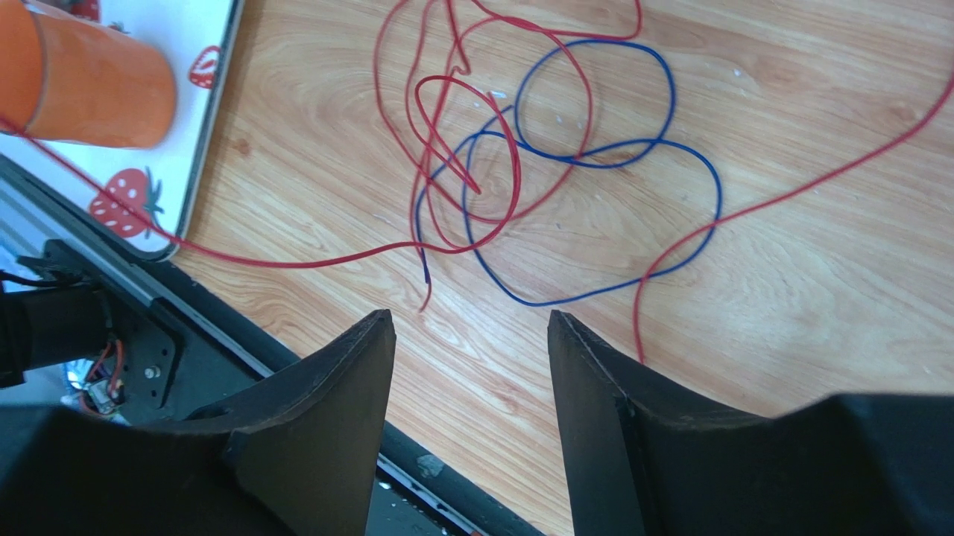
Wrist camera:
how far forward along the tool axis is the white strawberry tray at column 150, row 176 relative to the finger tips
I need it in centimetres. Answer in JSON.
Answer:
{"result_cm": 21.8}
Is the orange cup less than 23 centimeters from the gripper's fingertips? Answer in JSON.
Answer:
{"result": false}
